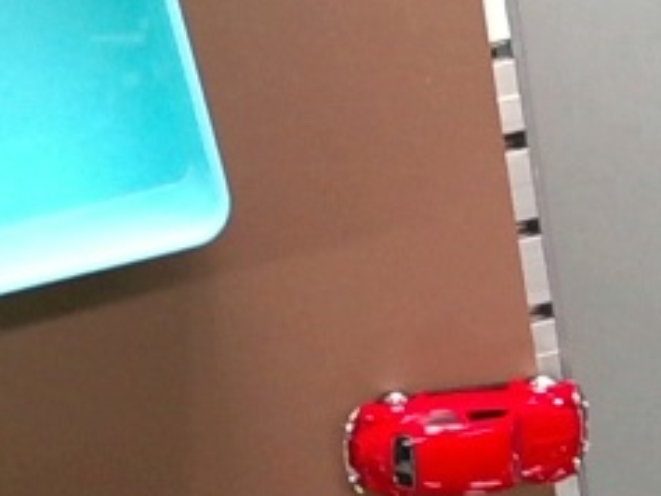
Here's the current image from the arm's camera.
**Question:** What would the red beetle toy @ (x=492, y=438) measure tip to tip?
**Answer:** Approximately 107 mm.

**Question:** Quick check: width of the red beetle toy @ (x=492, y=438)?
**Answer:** About 48 mm, judging by the image.

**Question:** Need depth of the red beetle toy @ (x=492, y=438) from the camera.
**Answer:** It's roughly 473 mm from the lens.

